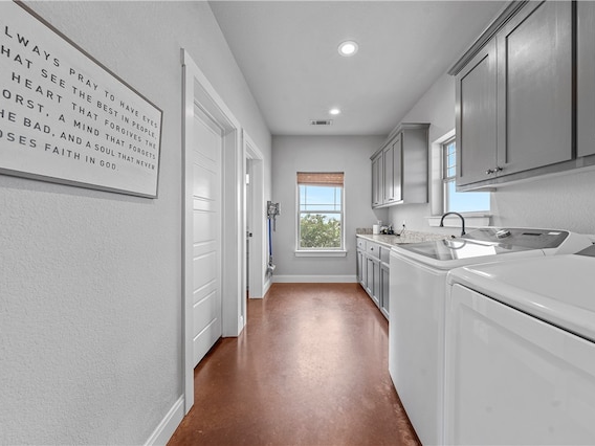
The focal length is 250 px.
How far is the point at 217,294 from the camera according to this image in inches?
95.9

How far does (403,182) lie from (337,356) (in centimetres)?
216

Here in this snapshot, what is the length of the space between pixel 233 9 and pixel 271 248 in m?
3.43

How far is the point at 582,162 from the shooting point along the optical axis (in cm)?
98

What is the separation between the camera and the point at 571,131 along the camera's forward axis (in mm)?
994

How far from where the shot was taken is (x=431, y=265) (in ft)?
3.61

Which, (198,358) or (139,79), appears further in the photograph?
(198,358)

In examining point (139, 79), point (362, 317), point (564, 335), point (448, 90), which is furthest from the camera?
point (362, 317)

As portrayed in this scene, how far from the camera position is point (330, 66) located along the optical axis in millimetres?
2525

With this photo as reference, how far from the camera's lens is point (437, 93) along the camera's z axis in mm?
2719

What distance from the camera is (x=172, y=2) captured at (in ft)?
4.50

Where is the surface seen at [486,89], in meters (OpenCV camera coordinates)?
(1.17, -0.82, 1.50)

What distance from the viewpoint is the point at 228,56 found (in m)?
2.31

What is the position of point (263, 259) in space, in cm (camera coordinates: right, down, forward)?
(-49, 54, 383)

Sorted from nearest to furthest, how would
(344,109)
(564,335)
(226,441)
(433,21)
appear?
(564,335) → (226,441) → (433,21) → (344,109)

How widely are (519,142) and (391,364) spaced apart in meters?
1.55

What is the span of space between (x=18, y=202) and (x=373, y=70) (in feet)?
9.29

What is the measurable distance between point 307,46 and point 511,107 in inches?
66.9

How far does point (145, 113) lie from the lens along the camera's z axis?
1135 millimetres

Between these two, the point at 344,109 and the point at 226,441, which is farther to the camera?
the point at 344,109

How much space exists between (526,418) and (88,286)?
4.29ft

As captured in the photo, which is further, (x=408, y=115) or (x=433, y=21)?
(x=408, y=115)

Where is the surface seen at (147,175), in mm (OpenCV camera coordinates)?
(-649, -208, 1154)
